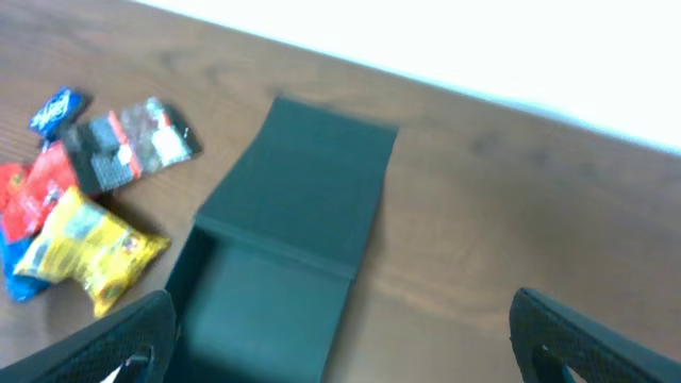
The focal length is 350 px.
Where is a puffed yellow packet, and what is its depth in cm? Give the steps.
Pixel: (88, 249)
Edges: (43, 229), (135, 280)
Span in pixels = √((135 - 43)² + (280 - 229)²) = 105 px
Actual span ≈ 12.9 cm
Depth = focal length · actual span / span in pixels = 350 · 12.9 / 105 = 43.0 cm
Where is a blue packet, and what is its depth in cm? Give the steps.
Pixel: (67, 104)
Edges: (39, 133), (80, 90)
Span in pixels = √((80 - 39)² + (133 - 90)²) = 59 px
Actual span ≈ 9.0 cm
Depth = focal length · actual span / span in pixels = 350 · 9.0 / 59 = 53.4 cm
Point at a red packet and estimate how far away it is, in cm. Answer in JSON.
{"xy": [50, 180], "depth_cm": 45.4}
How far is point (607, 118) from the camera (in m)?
0.533
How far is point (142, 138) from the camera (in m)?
0.506
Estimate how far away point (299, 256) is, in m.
0.395
